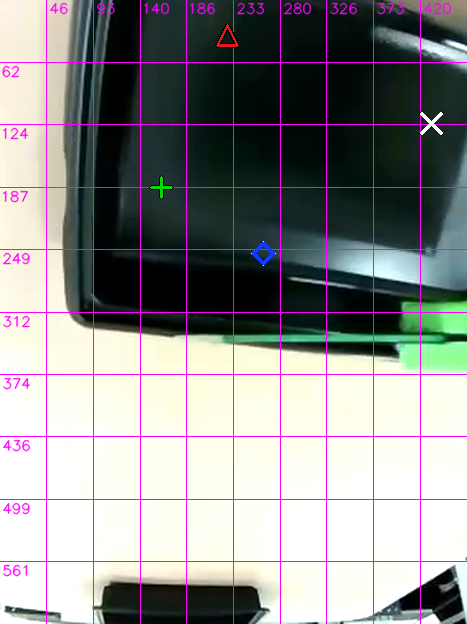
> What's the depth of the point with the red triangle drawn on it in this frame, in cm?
16.6 cm
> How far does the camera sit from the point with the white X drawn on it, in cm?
18.9 cm
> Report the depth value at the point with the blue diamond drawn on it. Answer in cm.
23.3 cm
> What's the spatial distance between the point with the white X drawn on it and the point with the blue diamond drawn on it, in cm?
8.3 cm
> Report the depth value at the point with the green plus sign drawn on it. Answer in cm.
21.0 cm
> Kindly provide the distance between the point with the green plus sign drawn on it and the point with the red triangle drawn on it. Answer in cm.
6.3 cm
